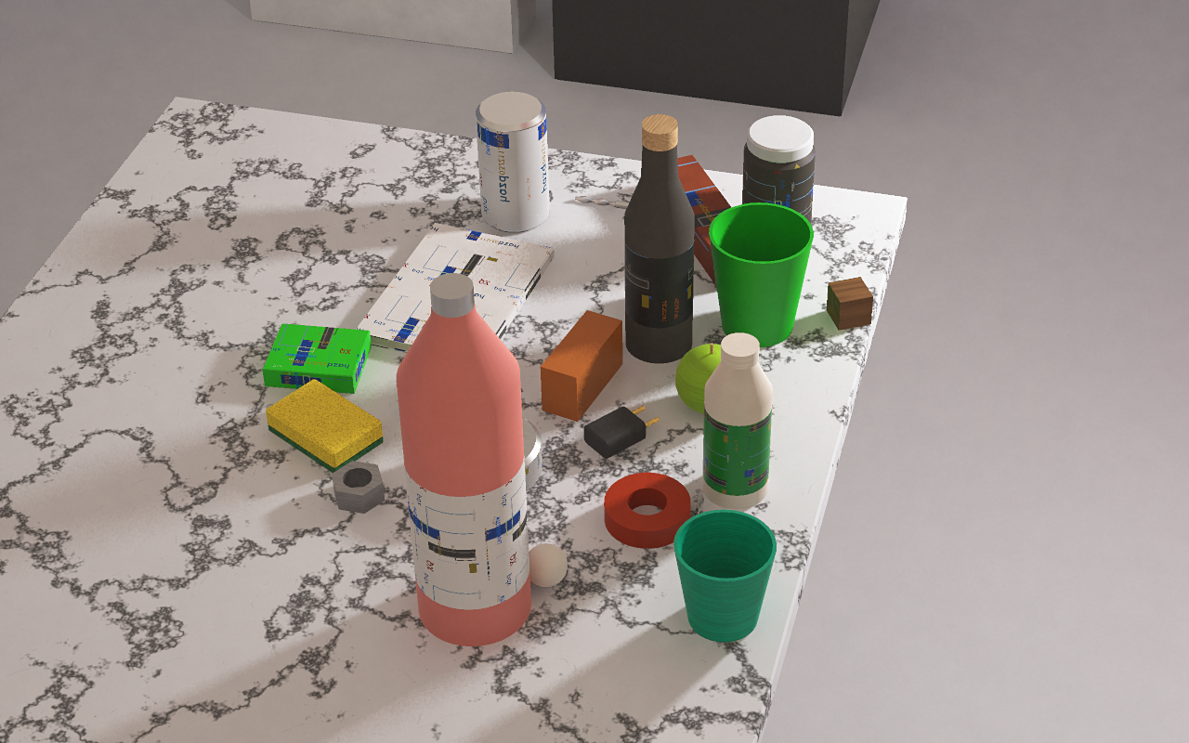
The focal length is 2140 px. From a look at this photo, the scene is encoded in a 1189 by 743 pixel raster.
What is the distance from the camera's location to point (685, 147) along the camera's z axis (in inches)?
148.77

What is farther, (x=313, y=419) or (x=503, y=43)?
(x=503, y=43)

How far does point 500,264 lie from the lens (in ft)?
6.54

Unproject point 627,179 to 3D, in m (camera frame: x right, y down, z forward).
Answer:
(0.033, -0.190, 2.117)

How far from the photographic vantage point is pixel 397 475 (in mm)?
1783

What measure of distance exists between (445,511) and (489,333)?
0.464 feet

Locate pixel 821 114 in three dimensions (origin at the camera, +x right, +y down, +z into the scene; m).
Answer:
(0.409, -0.463, 3.854)

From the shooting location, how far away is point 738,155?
147.86 inches

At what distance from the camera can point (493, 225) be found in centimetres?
204.8

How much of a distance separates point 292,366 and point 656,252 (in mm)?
334

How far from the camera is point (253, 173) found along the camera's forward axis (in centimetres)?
213.6

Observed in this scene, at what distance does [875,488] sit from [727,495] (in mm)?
1379

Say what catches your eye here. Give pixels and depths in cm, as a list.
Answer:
- block (581,365): 181.5 cm

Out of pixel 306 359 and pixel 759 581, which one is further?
pixel 306 359

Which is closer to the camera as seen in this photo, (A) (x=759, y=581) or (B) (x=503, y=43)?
(A) (x=759, y=581)

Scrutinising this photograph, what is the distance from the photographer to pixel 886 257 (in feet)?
6.59

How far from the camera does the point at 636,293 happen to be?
1852 millimetres

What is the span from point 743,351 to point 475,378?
27.0 cm
